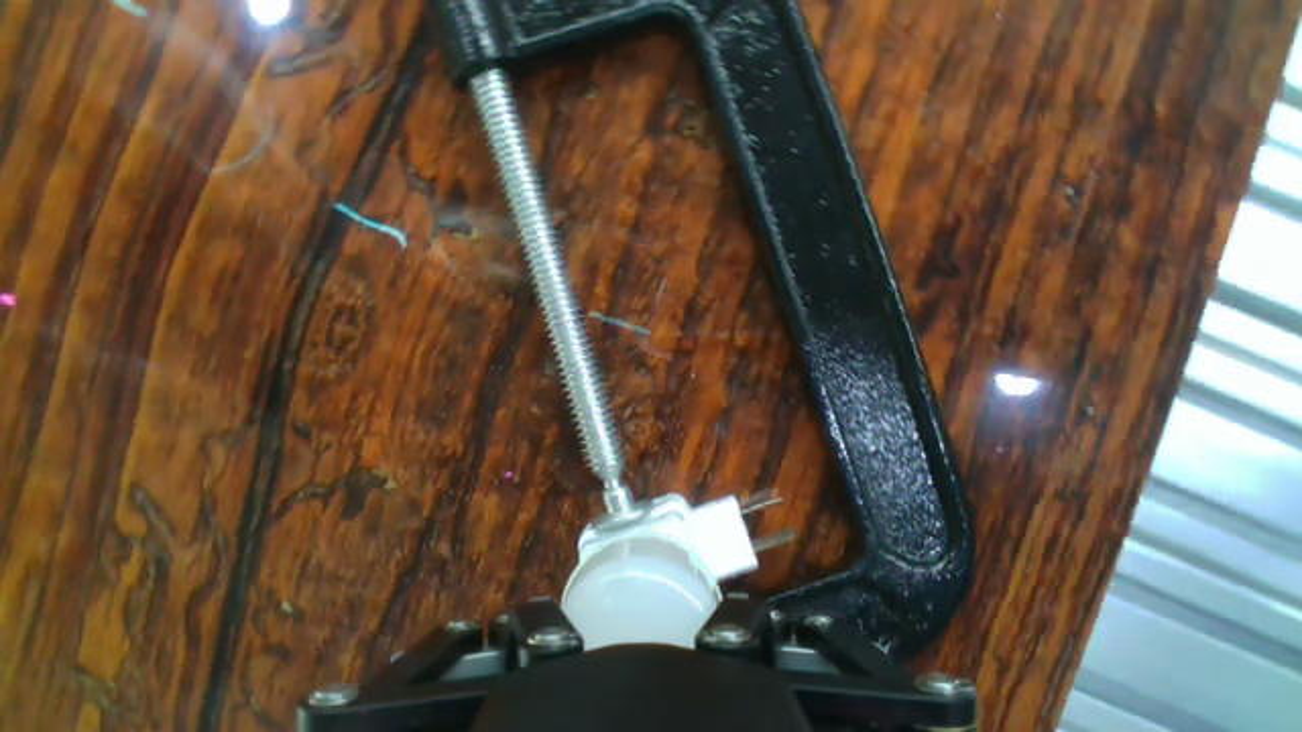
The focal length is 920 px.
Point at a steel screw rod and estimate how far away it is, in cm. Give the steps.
Location: (548, 255)
Endpoints: (484, 70), (616, 491)
Apparent size = √((616 − 484)² + (491 − 70)²) = 441 px
Actual size ≈ 16.4 cm
Distance from the camera = focal length × actual size / apparent size = 920 × 16.4 / 441 = 34.2 cm
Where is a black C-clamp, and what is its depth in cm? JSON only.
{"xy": [865, 428], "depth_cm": 34.8}
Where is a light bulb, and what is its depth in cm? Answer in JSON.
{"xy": [639, 590], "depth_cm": 22.7}
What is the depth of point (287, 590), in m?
0.37
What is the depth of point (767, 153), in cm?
34.9
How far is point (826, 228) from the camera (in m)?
0.35
